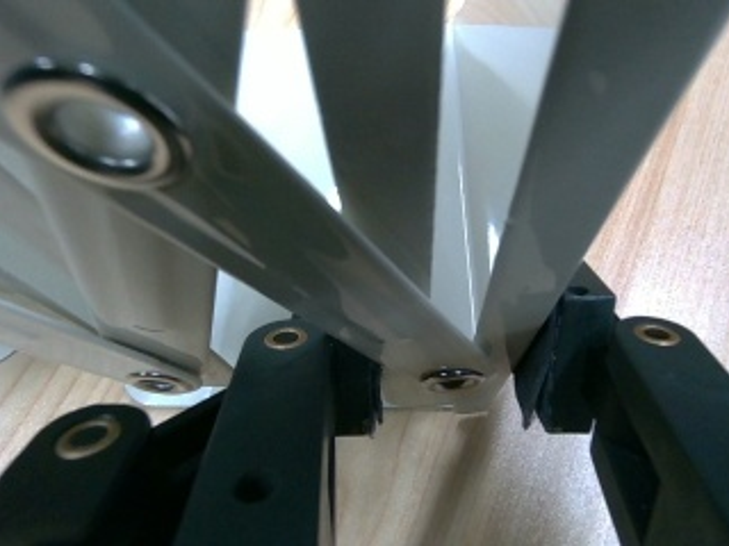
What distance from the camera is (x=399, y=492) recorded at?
0.340 feet

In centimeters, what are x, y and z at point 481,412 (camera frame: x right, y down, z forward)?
(2.6, 3.1, 10.8)

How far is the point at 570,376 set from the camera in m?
0.08

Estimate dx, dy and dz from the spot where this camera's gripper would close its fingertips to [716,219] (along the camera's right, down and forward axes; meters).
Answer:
(0.077, -0.017, 0.017)

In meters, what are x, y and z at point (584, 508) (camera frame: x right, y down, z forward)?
(0.045, 0.049, 0.097)

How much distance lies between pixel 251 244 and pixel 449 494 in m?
0.08

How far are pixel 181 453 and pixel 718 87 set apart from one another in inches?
7.21

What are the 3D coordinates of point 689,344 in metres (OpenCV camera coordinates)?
(0.048, 0.011, 0.069)

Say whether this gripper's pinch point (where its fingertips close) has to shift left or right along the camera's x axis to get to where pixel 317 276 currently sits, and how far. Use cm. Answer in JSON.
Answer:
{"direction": "left", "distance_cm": 2.5}

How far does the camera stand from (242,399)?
64mm

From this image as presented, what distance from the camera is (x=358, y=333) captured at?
0.07m

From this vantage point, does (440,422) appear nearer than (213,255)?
No

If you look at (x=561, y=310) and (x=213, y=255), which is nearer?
(x=213, y=255)

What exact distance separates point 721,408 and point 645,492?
16mm

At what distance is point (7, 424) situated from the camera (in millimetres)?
122

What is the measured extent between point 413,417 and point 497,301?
4.9 cm

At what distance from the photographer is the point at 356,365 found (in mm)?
79

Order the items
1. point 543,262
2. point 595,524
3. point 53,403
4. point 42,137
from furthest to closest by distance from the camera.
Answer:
point 53,403, point 595,524, point 543,262, point 42,137

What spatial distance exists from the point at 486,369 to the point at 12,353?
116mm

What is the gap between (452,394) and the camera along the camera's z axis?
0.300 ft

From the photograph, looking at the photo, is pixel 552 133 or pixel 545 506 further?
pixel 545 506

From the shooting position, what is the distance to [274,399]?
0.210 feet

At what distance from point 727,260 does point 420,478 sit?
9.7 cm

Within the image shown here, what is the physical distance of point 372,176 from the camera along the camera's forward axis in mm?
52

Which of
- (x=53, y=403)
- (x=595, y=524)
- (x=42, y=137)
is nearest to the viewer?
(x=42, y=137)

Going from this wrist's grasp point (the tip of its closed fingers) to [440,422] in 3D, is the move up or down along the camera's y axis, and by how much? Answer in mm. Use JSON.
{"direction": "down", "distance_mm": 31}

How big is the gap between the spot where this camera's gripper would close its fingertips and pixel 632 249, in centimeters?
5.4
